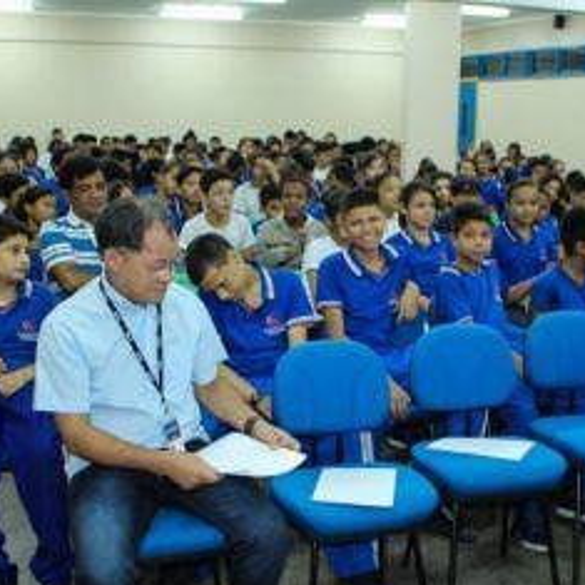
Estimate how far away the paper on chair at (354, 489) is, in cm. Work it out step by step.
Edges: (313, 487), (396, 487)
Real size: about 22.5 cm
Size in pixels = 396 - 313 = 83 px
Focal length: about 950 px
Depth = focal length * real size / size in pixels = 950 * 22.5 / 83 = 257.5 cm
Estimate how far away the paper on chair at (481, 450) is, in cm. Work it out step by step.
Edges: (429, 442), (530, 451)
Real size: about 31.3 cm
Size in pixels = sqrt((530 - 429)^2 + (451 - 442)^2) = 101 px
Depth = focal length * real size / size in pixels = 950 * 31.3 / 101 = 294.4 cm
